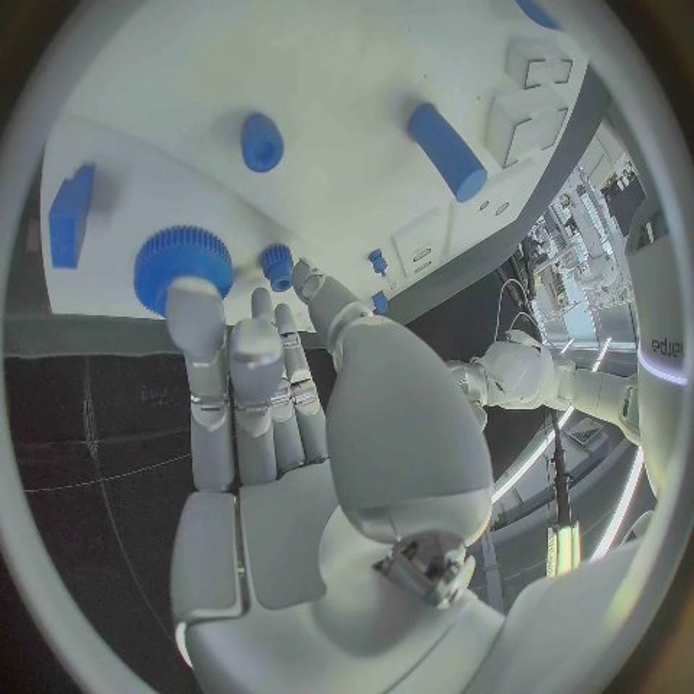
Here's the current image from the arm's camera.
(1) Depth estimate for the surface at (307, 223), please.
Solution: About 10.4 cm from the camera.
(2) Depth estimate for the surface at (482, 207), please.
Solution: About 16.0 cm from the camera.
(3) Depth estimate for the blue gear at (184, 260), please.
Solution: About 7.7 cm from the camera.
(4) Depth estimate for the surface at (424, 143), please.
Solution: About 6.2 cm from the camera.
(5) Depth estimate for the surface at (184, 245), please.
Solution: About 7.3 cm from the camera.
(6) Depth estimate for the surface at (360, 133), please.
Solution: About 6.6 cm from the camera.
